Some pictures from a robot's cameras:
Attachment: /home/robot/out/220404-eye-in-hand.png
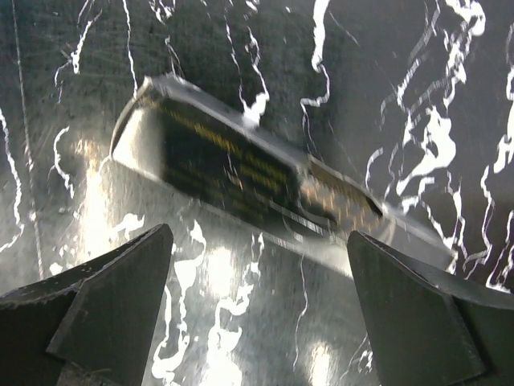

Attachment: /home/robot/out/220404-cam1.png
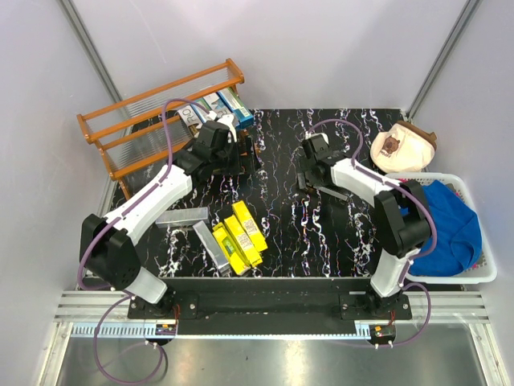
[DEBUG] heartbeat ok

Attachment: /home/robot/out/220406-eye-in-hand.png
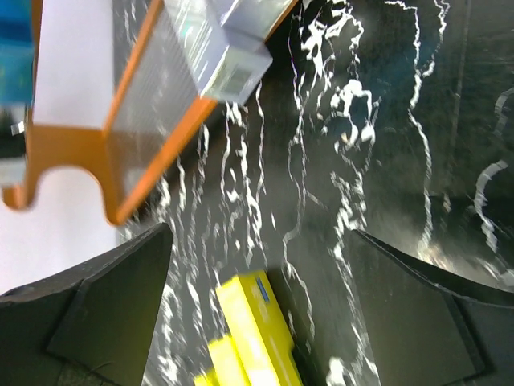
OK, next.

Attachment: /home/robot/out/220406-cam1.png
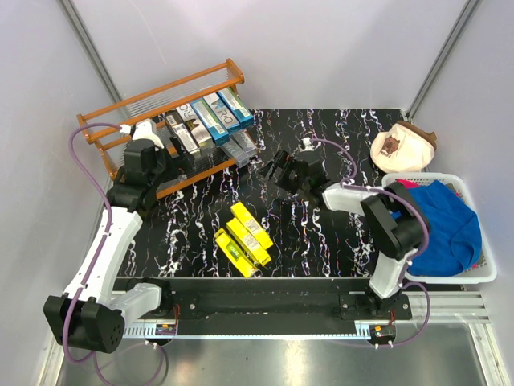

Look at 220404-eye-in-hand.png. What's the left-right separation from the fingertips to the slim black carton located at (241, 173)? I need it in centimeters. 0.7 centimetres left, roughly.
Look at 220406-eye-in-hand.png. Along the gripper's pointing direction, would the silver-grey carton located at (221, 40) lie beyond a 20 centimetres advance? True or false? false
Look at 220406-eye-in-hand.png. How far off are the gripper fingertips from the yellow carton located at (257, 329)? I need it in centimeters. 12.3 centimetres.
